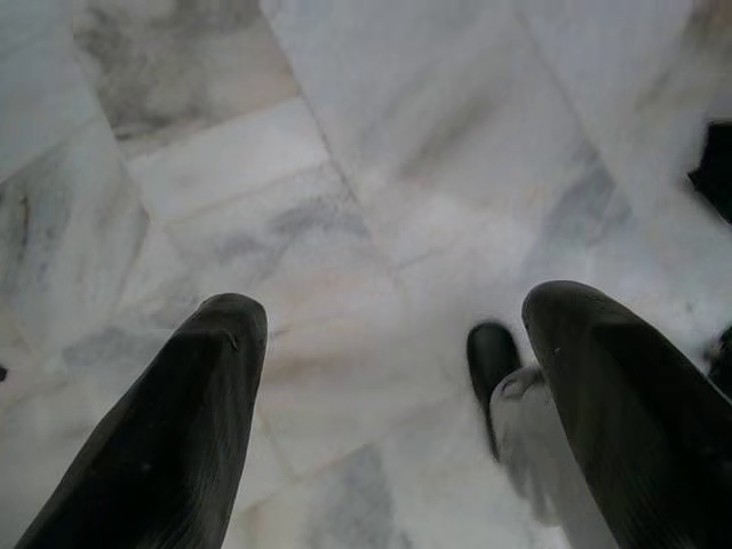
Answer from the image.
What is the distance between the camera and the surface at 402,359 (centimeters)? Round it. 65 cm
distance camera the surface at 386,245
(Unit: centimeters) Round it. 66 cm
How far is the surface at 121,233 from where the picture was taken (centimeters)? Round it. 74 cm
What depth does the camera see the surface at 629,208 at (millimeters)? 617 mm
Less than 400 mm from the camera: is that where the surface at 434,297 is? nope
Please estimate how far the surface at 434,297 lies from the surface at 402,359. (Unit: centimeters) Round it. 10 cm
